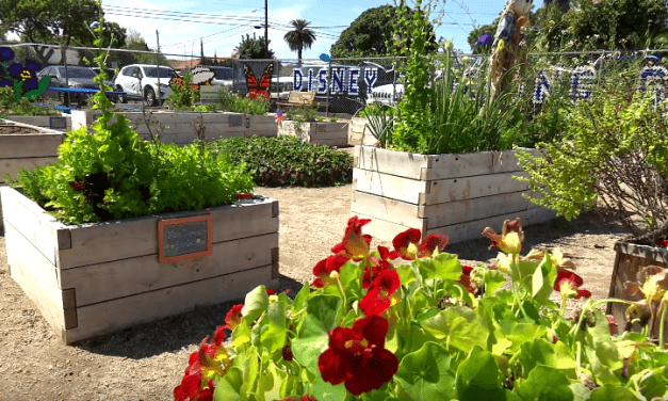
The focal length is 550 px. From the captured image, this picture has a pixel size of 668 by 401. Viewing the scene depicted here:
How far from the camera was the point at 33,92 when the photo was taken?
10.9 metres

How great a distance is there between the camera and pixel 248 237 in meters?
3.48

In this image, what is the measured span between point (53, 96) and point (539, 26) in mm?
18171

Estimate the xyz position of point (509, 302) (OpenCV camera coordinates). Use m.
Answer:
(0.35, 0.20, 1.11)

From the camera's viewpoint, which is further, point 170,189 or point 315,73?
point 315,73

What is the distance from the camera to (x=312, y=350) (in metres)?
0.90

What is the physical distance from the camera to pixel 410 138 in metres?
4.87

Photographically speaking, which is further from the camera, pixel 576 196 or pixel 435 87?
pixel 435 87

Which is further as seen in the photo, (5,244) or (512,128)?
(512,128)

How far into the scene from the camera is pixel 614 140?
254 centimetres

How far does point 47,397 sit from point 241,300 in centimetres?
126

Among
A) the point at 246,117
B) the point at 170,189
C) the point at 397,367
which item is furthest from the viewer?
the point at 246,117

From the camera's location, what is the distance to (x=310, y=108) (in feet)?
44.5

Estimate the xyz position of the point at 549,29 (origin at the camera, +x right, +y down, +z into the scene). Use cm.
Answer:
(278, -221, 713)

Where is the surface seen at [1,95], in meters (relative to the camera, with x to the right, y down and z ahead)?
(-6.00, -1.90, 9.98)

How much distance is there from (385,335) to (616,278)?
1984 mm

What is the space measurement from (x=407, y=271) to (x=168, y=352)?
216 cm

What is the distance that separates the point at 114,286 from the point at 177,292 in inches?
14.8

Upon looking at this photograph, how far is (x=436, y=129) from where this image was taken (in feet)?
15.7

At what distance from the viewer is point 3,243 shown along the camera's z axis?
4613mm

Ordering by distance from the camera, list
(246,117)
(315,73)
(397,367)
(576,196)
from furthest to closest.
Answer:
1. (315,73)
2. (246,117)
3. (576,196)
4. (397,367)

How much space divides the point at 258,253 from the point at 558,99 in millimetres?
4239

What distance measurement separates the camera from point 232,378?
0.94 metres
